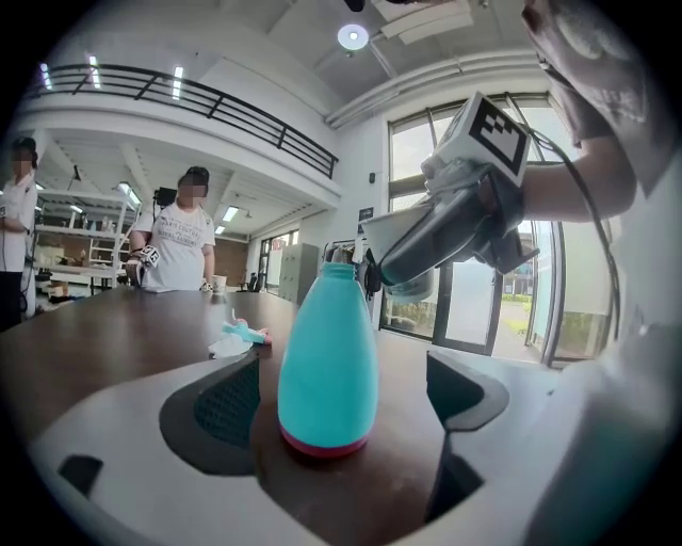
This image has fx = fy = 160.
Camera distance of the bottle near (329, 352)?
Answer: Approx. 0.089 m
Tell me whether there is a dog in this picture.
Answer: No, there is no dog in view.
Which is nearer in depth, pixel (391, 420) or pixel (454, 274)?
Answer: Pixel (391, 420)
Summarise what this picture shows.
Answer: A teal spray-bottle body without its top stands on a dark table between gripper jaws, while a person's arm with a marker-tagged device holds a pale cup-like container over it and two people stand in the background of a large, bright room.
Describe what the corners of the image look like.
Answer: The corners are dark, as the round fisheye view fades to black there.
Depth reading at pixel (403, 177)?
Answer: Approx. 2.565 m
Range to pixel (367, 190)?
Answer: Approx. 2.688 m
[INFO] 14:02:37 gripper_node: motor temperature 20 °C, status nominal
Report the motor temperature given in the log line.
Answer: The motor temperature is 20 °C.
